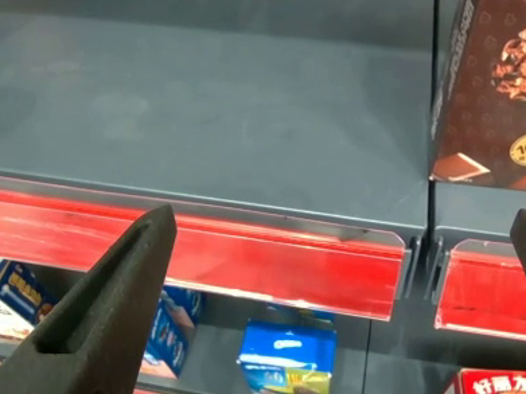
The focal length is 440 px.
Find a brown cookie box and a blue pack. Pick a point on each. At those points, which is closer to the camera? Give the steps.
Brown cookie box: at (486, 114), depth: about 17.6 cm
Blue pack: at (285, 361), depth: about 45.3 cm
Compare the depths: 17.6 < 45.3
Closer: brown cookie box
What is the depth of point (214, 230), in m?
0.208
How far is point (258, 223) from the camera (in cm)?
20.6
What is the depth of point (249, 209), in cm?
20.7
